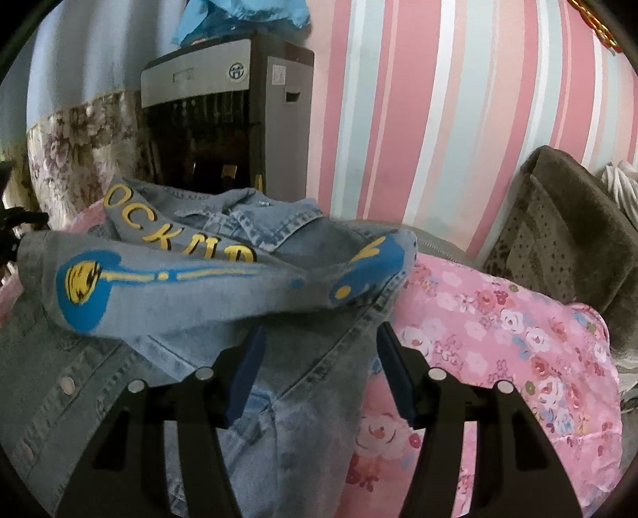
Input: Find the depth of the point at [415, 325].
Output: 21 centimetres
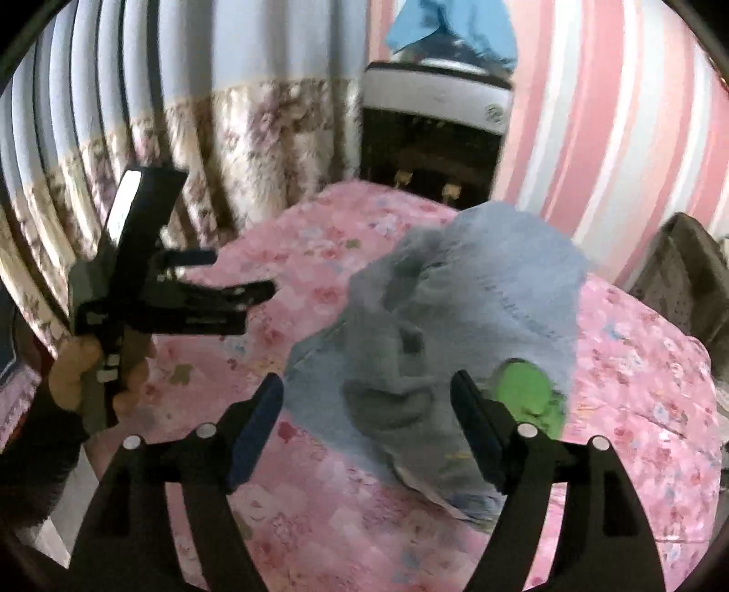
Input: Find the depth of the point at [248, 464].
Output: 7 centimetres
